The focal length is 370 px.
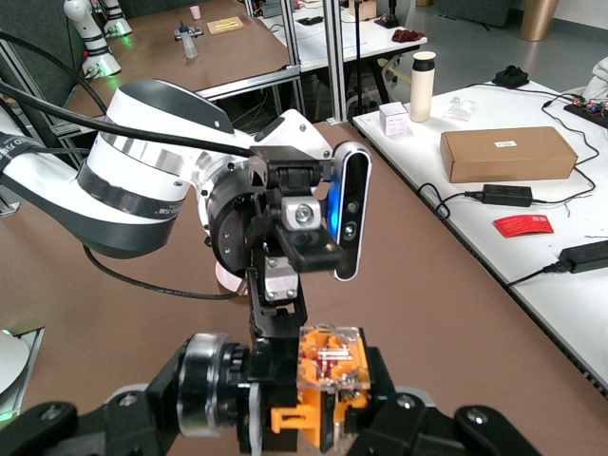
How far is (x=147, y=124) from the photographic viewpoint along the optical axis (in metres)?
0.303

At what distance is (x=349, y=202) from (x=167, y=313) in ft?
2.097

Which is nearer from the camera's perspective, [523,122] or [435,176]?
[435,176]

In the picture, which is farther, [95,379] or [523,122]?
[523,122]

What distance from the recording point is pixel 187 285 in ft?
2.722

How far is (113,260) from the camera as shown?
36.33 inches

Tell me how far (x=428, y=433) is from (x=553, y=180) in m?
1.043

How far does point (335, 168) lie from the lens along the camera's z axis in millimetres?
256

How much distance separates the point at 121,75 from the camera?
208.7 cm

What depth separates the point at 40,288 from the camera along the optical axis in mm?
884

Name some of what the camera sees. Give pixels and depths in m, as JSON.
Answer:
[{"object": "switch", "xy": [327, 381], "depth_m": 0.117}]

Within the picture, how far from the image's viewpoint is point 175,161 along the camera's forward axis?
12.71 inches

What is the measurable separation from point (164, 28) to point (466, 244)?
2928 millimetres

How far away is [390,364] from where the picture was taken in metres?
0.632

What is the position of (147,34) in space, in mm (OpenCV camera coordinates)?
(-1203, -1478, 2762)

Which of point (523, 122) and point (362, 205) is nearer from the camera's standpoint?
point (362, 205)

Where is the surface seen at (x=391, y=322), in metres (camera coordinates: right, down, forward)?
(0.161, 0.175, 0.691)

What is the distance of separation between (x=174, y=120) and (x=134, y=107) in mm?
32
